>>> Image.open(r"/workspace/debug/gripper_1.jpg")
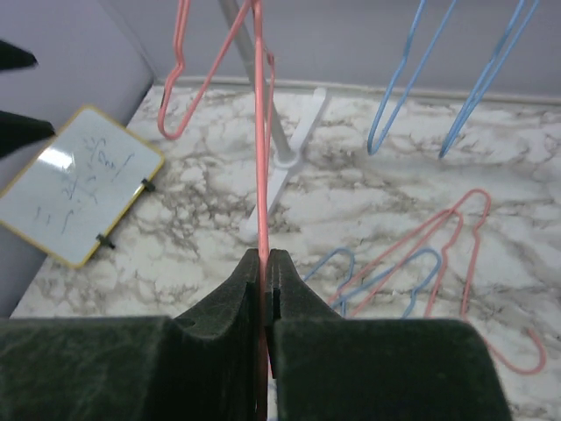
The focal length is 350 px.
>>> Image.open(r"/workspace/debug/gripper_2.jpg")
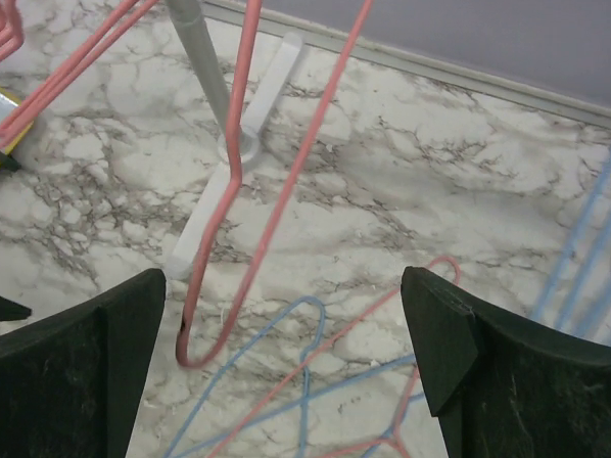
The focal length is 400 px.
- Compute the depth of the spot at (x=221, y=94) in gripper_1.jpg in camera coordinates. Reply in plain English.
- Along the camera's viewing axis, the spot at (x=221, y=94) in gripper_1.jpg is 0.86 m out.
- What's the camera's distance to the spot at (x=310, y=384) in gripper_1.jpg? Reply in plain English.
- The photo places the spot at (x=310, y=384) in gripper_1.jpg at a depth of 0.03 m.
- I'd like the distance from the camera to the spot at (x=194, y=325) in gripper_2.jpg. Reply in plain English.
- The range from the camera to the spot at (x=194, y=325) in gripper_2.jpg is 0.50 m.
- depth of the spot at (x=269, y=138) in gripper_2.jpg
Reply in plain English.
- The photo places the spot at (x=269, y=138) in gripper_2.jpg at a depth of 0.55 m.
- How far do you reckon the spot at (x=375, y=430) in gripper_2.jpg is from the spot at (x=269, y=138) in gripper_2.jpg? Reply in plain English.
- The segment joining the spot at (x=375, y=430) in gripper_2.jpg and the spot at (x=269, y=138) in gripper_2.jpg has a length of 0.39 m.
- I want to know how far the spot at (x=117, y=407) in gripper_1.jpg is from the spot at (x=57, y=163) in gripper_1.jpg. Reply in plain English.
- The vector from the spot at (x=117, y=407) in gripper_1.jpg to the spot at (x=57, y=163) in gripper_1.jpg has a length of 0.83 m.
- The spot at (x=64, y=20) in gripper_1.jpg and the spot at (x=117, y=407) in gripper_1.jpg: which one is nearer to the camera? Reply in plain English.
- Between the spot at (x=64, y=20) in gripper_1.jpg and the spot at (x=117, y=407) in gripper_1.jpg, the one that comes first in depth is the spot at (x=117, y=407) in gripper_1.jpg.
